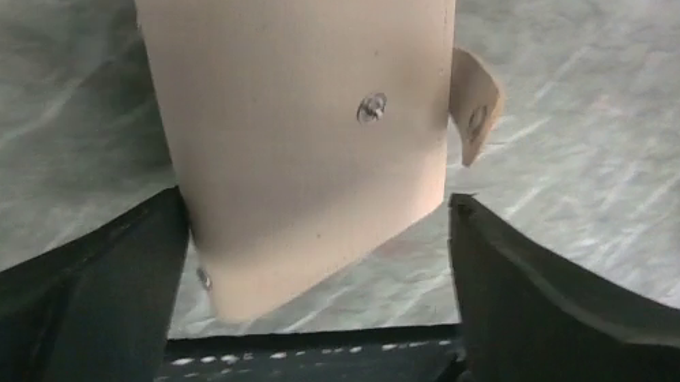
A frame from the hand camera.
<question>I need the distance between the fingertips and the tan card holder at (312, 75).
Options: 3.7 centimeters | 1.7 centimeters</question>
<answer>3.7 centimeters</answer>
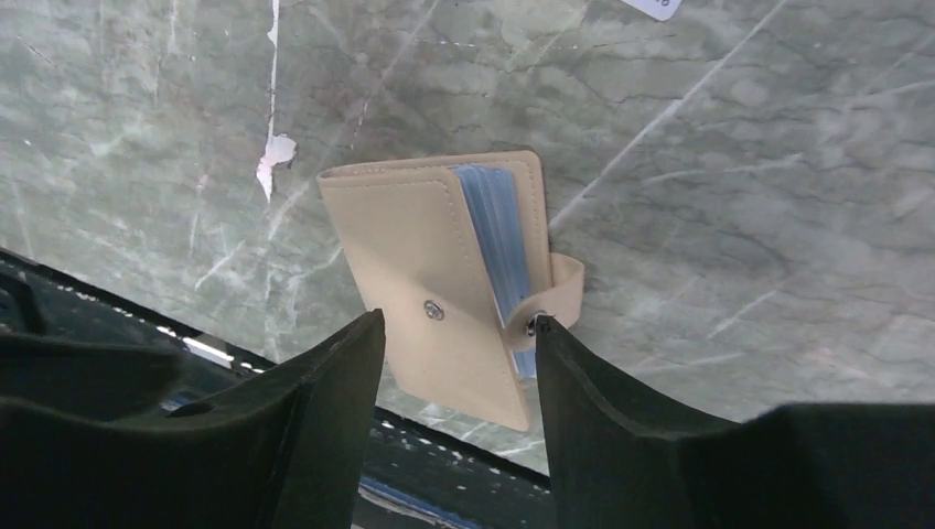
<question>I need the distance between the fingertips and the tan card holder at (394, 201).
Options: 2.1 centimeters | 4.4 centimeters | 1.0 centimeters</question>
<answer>4.4 centimeters</answer>
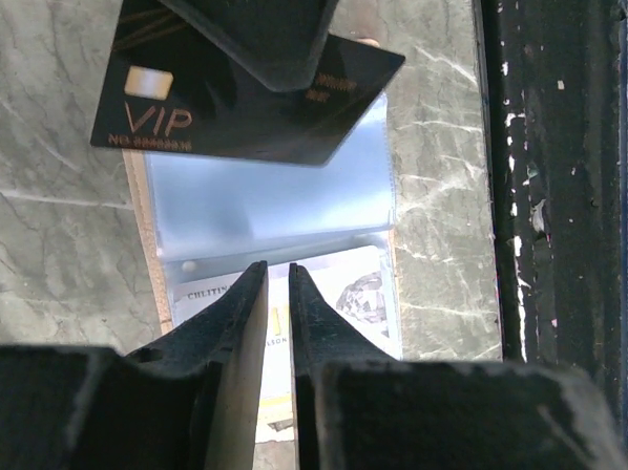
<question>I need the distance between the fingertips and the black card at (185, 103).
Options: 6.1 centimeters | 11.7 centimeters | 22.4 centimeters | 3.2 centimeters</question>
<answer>6.1 centimeters</answer>
